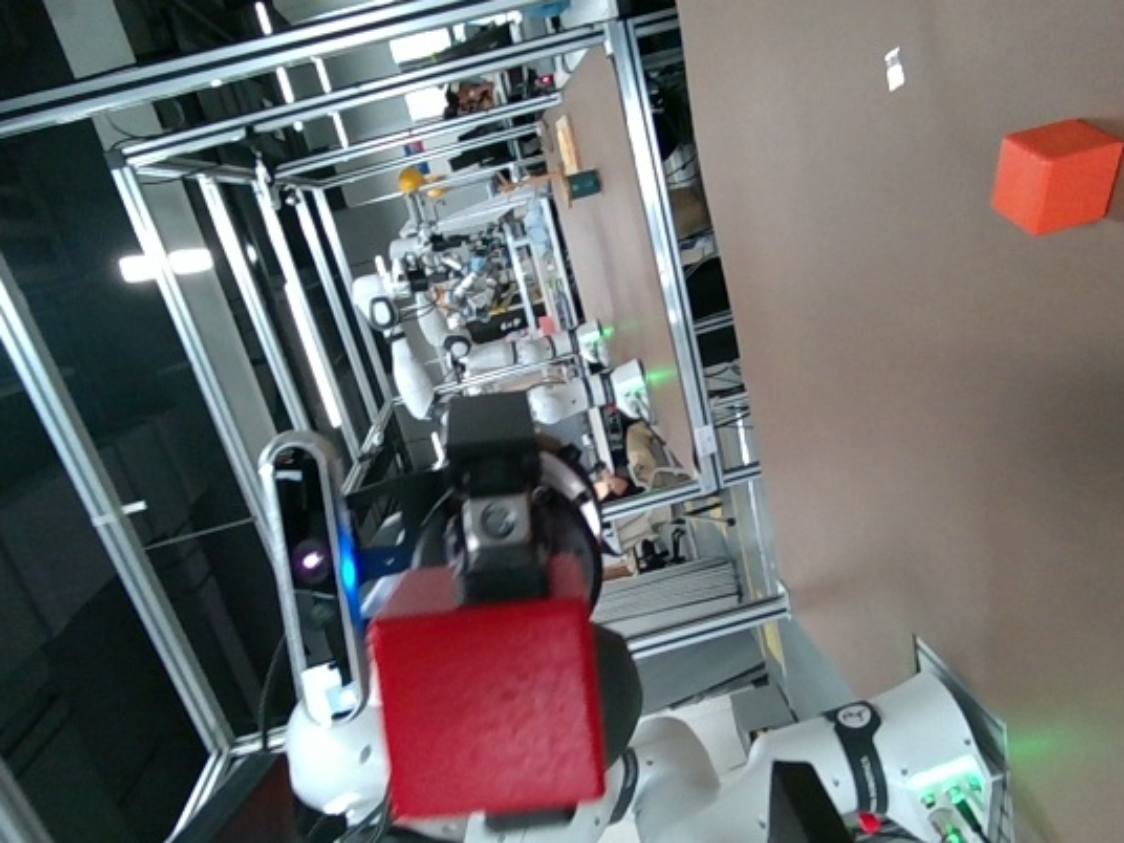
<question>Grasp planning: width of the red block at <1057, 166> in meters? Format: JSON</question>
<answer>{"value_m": 0.069}</answer>
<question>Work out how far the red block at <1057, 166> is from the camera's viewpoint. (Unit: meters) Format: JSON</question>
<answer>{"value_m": 0.489}</answer>
